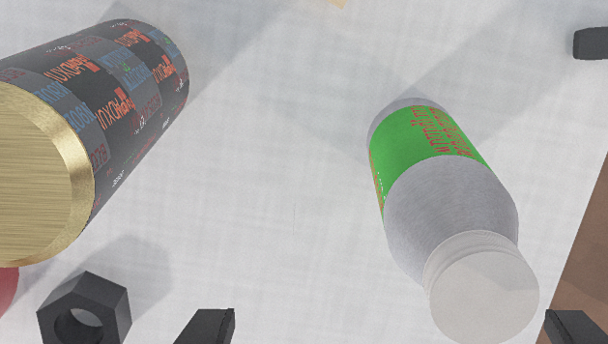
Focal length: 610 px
- Need depth of the bottle at (450, 223) from the camera.
- 7 in.
- Distance, the nut at (80, 334) to the can at (47, 139)?
- 8 in.
- Is the spot at (385, 266) more distant from the camera than 30 in?
- No.
- Say the depth of the nut at (80, 334).
- 13 in.
- In terms of depth, which comes first from the camera: the spot at (331, 241) or the can at (47, 139)?
- The can at (47, 139).
- Depth to the spot at (131, 223), please.
- 12 in.
